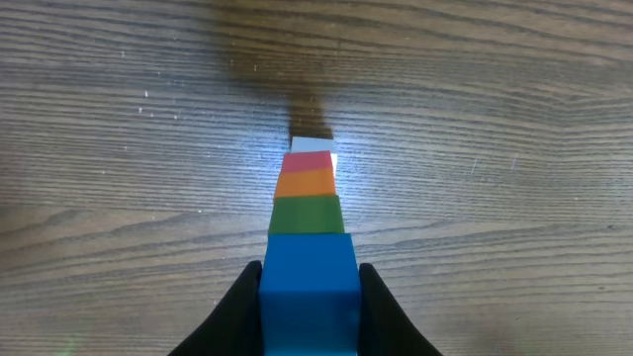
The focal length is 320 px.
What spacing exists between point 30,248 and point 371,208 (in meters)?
0.243

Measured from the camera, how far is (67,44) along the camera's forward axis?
0.175m

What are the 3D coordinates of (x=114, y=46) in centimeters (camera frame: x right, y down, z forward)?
(-11.0, -7.4, 17.6)

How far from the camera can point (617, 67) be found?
0.618ft

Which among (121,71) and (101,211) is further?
(101,211)

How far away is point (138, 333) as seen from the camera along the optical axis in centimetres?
26.6

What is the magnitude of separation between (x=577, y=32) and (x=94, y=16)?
0.867 ft

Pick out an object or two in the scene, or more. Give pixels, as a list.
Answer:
- pale cube [312,145]

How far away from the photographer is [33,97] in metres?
0.186

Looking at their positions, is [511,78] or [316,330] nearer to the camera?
[316,330]

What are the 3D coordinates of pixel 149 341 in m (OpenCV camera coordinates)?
(-0.139, 0.135, 0.270)

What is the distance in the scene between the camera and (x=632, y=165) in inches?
8.45

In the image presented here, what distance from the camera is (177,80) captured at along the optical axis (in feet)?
0.605

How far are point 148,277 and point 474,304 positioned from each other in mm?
258

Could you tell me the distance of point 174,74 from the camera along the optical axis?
0.601 feet

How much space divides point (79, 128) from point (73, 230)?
77 millimetres

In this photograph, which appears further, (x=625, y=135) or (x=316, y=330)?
(x=625, y=135)

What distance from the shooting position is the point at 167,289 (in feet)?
0.811
